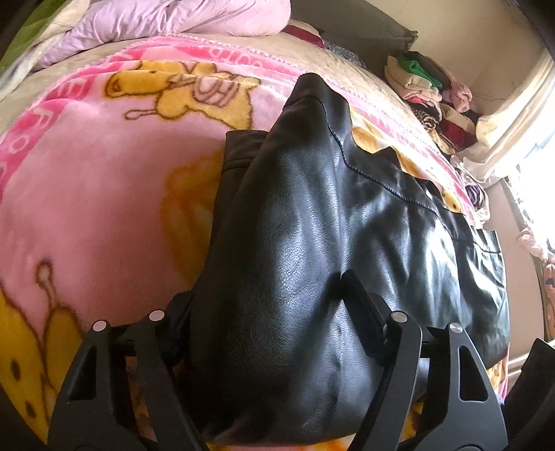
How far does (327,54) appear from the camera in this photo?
0.898 meters

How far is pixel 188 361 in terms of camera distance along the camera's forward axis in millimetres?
63

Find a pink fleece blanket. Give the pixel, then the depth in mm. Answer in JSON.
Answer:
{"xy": [104, 180], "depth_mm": 112}

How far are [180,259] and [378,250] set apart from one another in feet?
0.405

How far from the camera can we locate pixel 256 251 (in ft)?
0.257

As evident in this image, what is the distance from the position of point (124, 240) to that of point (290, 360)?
10.9 centimetres

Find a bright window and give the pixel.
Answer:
(537, 148)

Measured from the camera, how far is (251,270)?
0.075 meters

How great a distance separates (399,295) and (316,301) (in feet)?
0.246

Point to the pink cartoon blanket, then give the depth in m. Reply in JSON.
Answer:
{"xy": [104, 208], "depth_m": 0.104}

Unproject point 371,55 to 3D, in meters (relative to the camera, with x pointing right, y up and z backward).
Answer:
(0.760, 1.331, -1.207)

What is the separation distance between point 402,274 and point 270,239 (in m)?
0.104

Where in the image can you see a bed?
[87,208]

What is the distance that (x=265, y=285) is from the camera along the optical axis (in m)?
0.074

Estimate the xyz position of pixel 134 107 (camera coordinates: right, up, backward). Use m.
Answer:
(-0.147, 0.118, -0.161)

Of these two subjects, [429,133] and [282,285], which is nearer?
[282,285]

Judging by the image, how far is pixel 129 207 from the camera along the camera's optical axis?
113 millimetres

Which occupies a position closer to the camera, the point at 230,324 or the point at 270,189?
the point at 230,324

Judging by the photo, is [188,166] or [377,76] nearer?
[188,166]

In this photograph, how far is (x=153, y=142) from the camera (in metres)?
0.148

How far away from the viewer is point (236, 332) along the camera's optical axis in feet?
0.210
